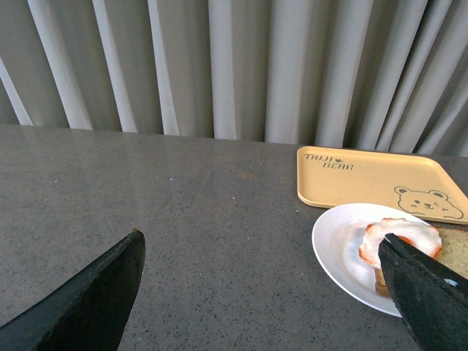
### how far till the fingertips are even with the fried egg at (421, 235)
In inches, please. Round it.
8

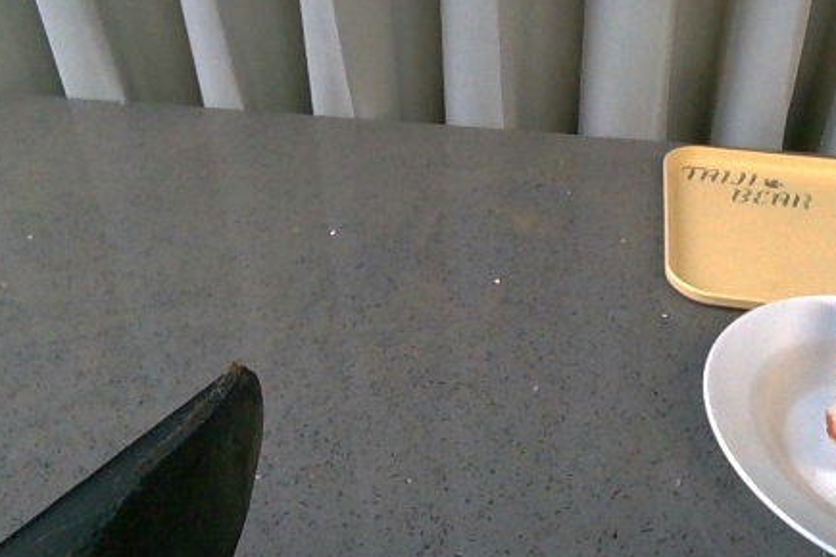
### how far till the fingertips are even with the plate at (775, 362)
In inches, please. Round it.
10

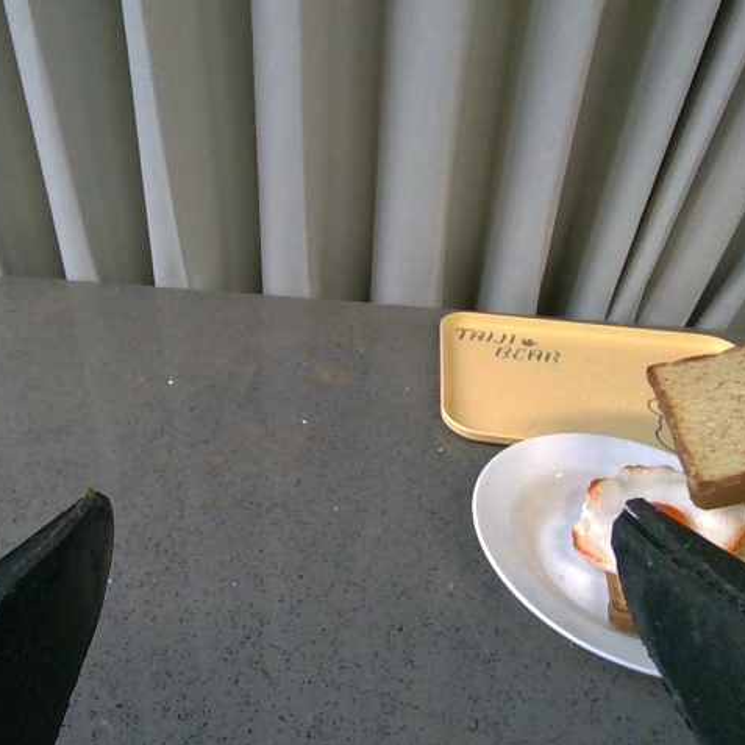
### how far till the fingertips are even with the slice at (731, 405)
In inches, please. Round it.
9

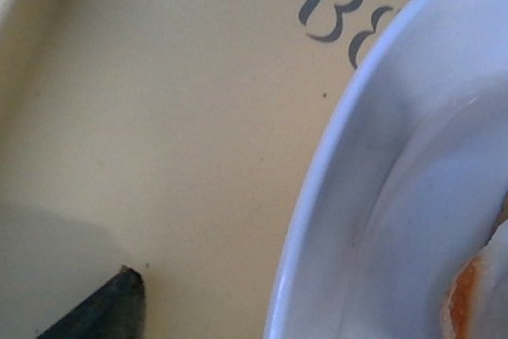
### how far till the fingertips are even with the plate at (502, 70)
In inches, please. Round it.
3

